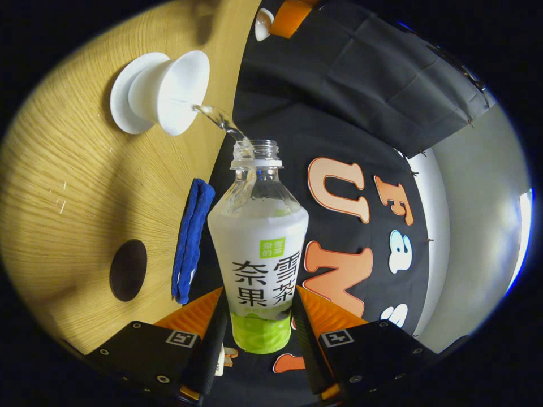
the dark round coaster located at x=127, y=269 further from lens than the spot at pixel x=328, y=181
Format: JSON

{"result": false}

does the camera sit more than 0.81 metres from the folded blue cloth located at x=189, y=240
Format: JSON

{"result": false}

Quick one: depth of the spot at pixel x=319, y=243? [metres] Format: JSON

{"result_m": 0.570}

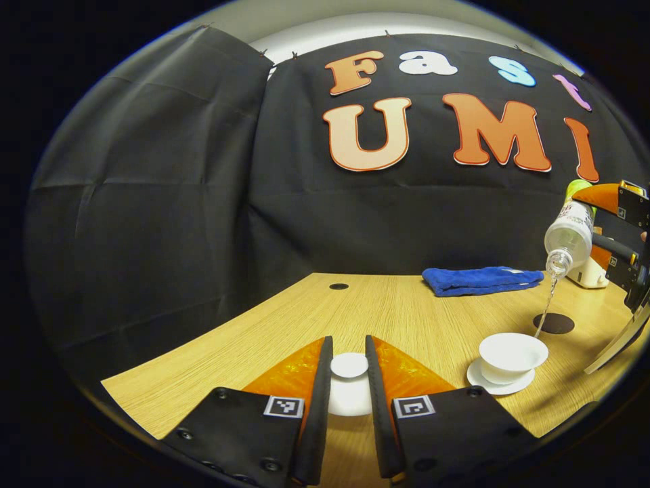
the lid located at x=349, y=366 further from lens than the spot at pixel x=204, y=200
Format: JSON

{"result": false}

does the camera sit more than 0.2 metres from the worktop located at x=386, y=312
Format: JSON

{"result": true}

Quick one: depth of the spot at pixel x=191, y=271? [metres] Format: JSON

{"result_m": 0.498}

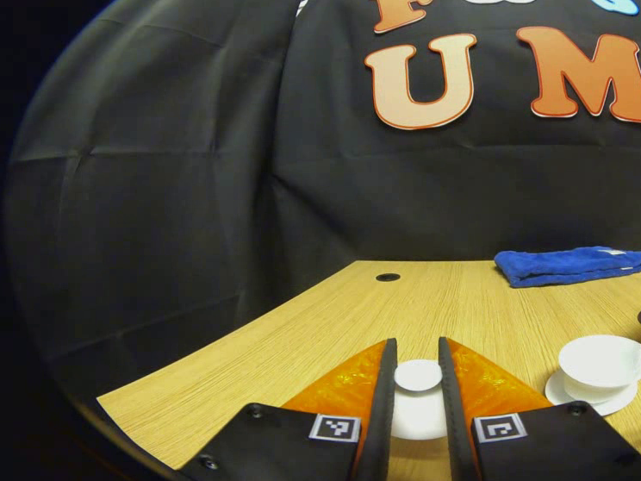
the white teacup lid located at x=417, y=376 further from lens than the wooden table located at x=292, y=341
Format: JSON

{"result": false}

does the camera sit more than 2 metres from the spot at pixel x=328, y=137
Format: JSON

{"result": false}

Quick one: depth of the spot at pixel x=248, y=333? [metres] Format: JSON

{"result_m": 0.398}

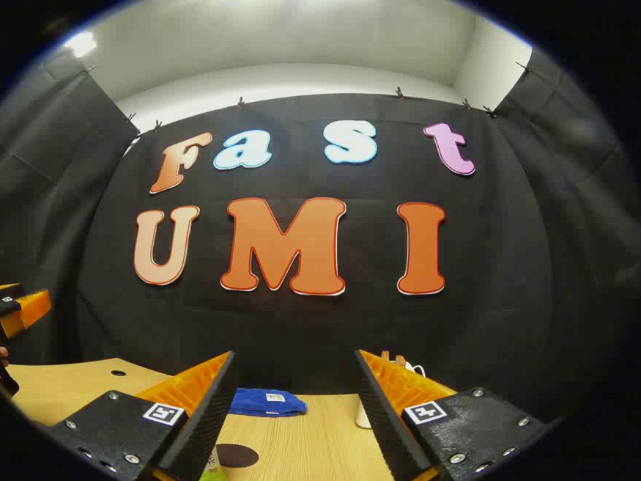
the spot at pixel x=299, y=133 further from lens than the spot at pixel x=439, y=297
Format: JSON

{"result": true}

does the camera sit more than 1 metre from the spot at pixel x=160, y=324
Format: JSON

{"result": false}

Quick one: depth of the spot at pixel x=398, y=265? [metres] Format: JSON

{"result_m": 0.605}

